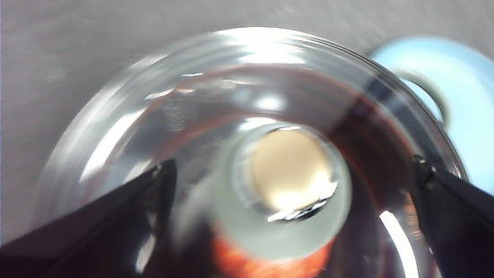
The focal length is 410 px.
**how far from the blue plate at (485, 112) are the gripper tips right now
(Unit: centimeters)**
38.2 cm, roughly.

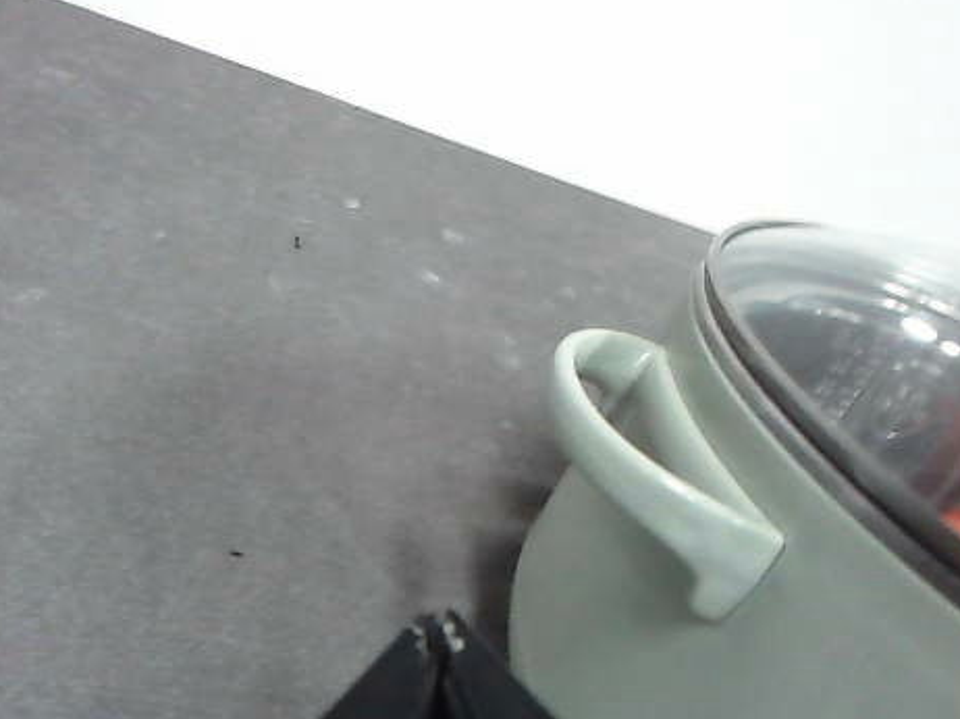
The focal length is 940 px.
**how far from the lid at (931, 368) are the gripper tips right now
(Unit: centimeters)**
25.9 cm, roughly.

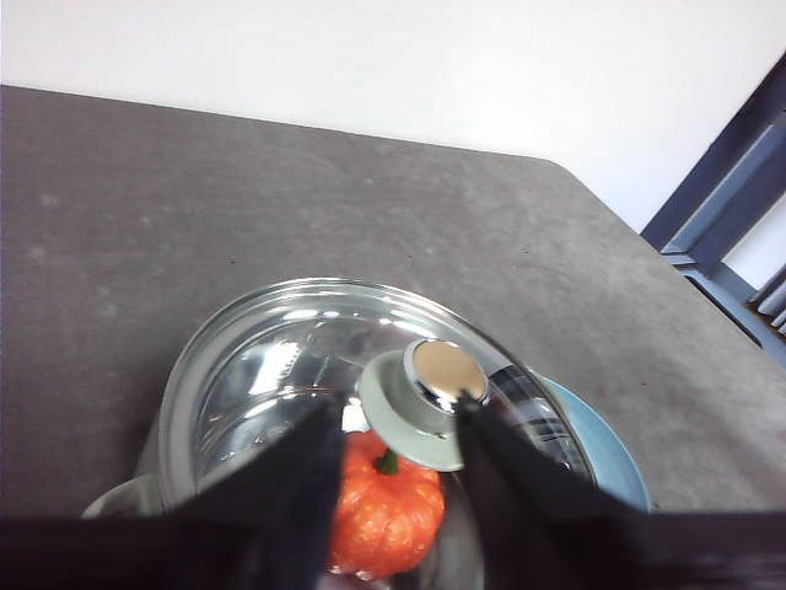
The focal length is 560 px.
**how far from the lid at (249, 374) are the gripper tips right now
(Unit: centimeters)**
21.1 cm, roughly.

